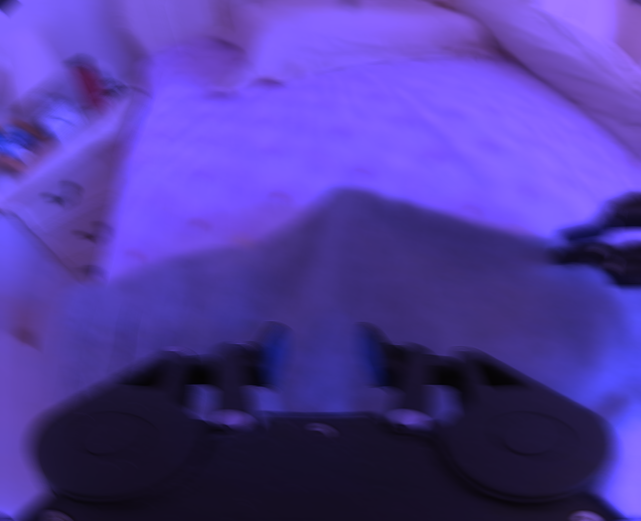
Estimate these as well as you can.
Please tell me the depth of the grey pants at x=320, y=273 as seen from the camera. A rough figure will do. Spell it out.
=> Two hundred ten millimetres.
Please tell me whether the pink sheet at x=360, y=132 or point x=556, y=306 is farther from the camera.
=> The pink sheet at x=360, y=132.
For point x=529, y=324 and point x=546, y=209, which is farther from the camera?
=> Point x=546, y=209.
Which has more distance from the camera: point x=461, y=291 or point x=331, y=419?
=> Point x=461, y=291.
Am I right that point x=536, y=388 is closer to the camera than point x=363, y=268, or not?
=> Yep.
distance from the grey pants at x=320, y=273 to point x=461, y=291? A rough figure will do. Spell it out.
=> One hundred two millimetres.
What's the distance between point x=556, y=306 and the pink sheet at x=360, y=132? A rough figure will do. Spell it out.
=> Two hundred eighty-six millimetres.
